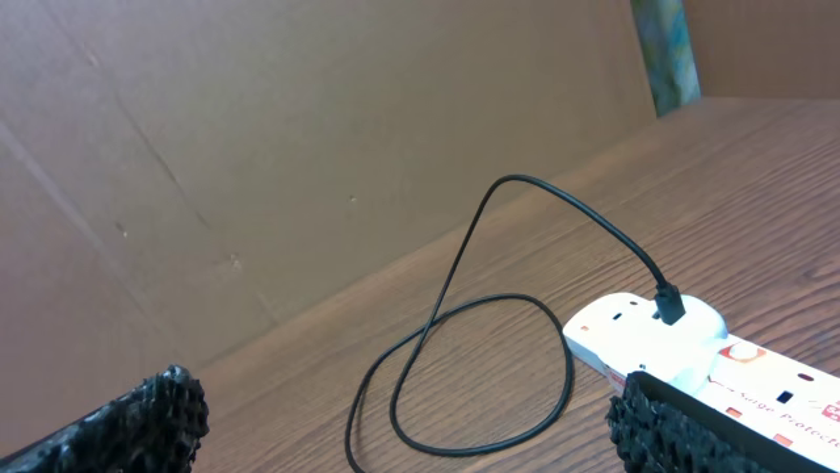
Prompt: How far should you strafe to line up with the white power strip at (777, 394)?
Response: Right 18.8 cm

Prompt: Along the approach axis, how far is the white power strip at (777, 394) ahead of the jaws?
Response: 9.5 cm

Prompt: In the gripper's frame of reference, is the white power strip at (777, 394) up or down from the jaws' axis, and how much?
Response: Down 9.6 cm

